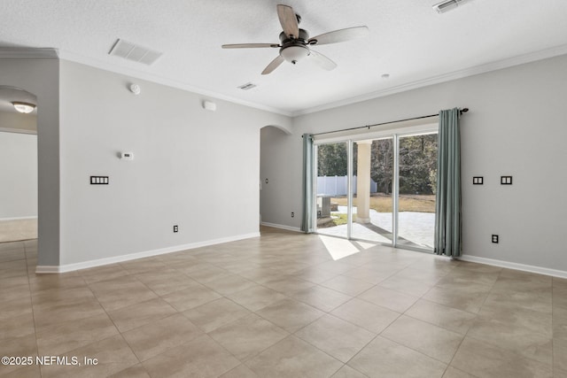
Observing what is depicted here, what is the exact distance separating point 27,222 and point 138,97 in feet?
20.7

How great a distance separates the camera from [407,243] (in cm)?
508

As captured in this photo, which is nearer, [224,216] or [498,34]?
[498,34]

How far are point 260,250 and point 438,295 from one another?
9.27ft

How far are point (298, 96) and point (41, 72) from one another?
4012 mm

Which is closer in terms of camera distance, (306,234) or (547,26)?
(547,26)

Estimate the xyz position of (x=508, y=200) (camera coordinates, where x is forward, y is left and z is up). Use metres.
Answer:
(3.97, -3.24, -0.17)

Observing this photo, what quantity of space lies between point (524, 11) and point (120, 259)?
5.86 meters

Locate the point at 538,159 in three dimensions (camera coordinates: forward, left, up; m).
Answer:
(3.73, -3.45, 0.40)

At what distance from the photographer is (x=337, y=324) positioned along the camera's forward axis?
7.83 ft

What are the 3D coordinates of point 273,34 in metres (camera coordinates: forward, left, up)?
(3.23, 0.12, 1.81)

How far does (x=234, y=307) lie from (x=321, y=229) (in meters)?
4.13

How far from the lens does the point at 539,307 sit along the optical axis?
8.90ft

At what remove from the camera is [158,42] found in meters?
3.40

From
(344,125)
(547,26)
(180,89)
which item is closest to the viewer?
(547,26)

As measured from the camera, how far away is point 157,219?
462 centimetres

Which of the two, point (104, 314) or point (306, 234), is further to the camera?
point (306, 234)

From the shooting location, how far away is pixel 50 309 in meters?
2.64

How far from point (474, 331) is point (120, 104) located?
16.8ft

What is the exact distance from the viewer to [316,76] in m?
4.48

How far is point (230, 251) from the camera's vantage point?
483cm

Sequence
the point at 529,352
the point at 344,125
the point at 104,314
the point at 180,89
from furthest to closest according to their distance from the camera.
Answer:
the point at 344,125 → the point at 180,89 → the point at 104,314 → the point at 529,352

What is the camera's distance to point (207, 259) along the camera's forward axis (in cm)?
433
